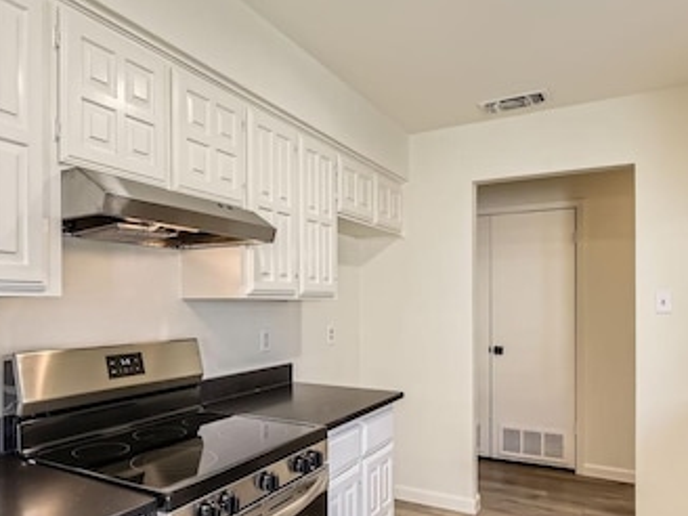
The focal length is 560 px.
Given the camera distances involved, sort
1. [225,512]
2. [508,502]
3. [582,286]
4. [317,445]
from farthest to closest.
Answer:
[582,286]
[508,502]
[317,445]
[225,512]

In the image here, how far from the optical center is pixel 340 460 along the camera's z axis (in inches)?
87.0

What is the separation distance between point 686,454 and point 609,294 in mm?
1549

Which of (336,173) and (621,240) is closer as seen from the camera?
(336,173)

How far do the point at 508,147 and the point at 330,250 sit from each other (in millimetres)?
1524

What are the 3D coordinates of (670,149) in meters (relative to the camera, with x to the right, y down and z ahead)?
(1.77, -0.58, 3.32)

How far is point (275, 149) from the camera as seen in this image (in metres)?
2.45

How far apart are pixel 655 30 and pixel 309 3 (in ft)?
4.96

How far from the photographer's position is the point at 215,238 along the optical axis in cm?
208

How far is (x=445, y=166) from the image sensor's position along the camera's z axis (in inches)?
152

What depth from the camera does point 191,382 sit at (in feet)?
7.19

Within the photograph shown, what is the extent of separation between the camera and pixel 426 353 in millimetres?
3831

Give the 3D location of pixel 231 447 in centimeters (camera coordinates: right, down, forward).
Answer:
(-36, 60, 169)

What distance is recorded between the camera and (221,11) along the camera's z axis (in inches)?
82.7

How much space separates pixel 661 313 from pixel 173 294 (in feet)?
8.72

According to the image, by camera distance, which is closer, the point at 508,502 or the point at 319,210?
the point at 319,210

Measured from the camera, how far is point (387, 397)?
2629 mm

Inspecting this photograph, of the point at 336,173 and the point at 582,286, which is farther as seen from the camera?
the point at 582,286

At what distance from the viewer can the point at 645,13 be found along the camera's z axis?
2473mm

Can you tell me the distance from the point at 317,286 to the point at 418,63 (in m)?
1.20

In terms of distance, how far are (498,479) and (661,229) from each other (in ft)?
7.28

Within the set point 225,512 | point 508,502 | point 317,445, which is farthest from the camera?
point 508,502

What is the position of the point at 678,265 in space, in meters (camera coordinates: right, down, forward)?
(1.80, 0.05, 3.26)
